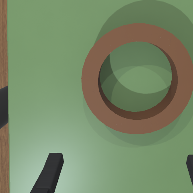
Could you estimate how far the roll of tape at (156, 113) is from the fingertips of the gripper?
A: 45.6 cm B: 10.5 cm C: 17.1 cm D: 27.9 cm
B
